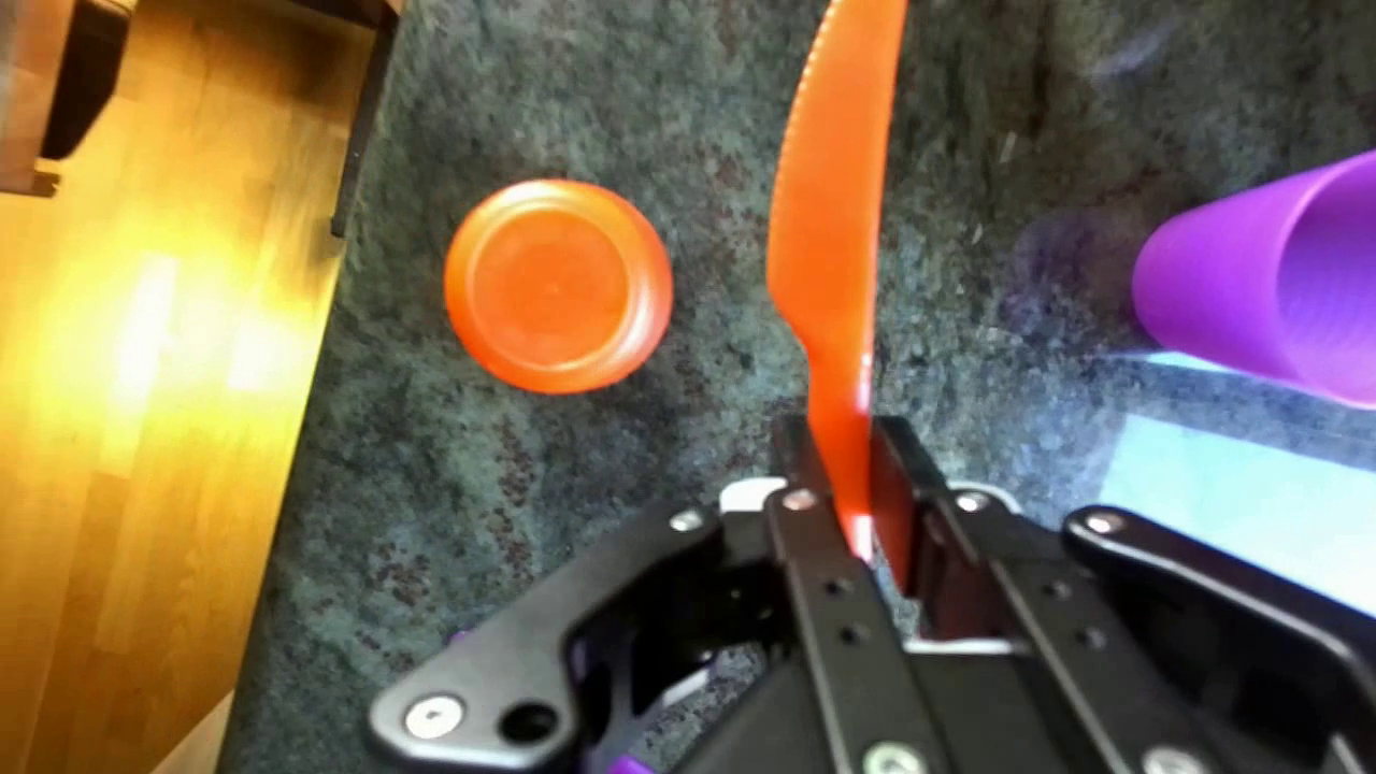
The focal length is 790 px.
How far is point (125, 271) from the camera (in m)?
1.15
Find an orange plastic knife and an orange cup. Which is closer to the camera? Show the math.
Orange plastic knife: at (830, 205), depth: about 15.4 cm
Orange cup: at (547, 285), depth: about 21.4 cm
Compare the depths: 15.4 < 21.4
Closer: orange plastic knife
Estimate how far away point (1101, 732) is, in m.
0.07
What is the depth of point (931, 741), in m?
0.07
